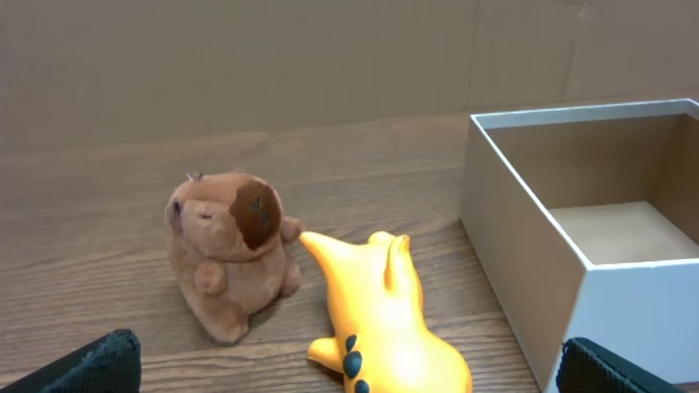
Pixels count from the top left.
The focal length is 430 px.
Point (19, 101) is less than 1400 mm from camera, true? Yes.
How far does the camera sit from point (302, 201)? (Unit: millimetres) The depth is 444 mm.
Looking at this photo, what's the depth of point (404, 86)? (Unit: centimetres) About 59.1 cm from the camera.
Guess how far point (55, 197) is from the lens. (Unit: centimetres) Close to 48.4 cm.
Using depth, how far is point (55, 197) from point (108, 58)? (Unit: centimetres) 18.3 cm or so.
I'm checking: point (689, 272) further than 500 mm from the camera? No.
